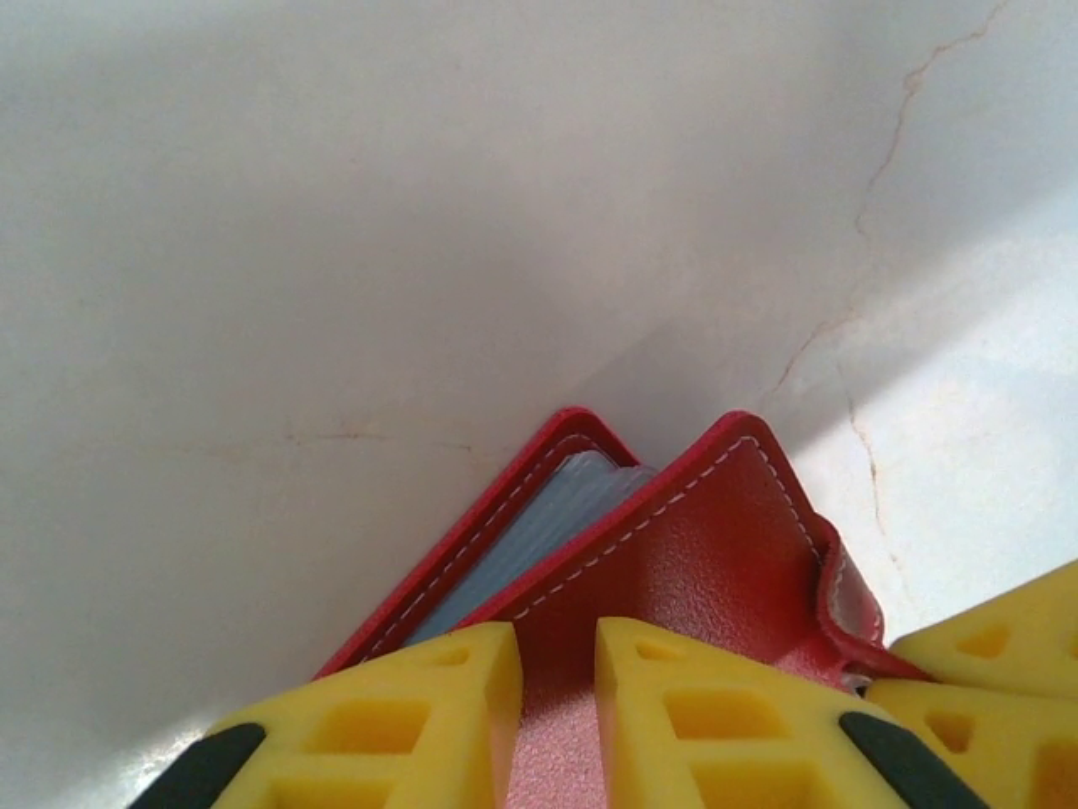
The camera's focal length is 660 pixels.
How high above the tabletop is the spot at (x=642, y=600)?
2 centimetres
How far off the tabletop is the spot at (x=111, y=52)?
0 centimetres
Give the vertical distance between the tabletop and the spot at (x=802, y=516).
2 centimetres
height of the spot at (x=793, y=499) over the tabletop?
2 centimetres
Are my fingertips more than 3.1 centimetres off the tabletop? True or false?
False
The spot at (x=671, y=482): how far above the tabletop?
2 centimetres
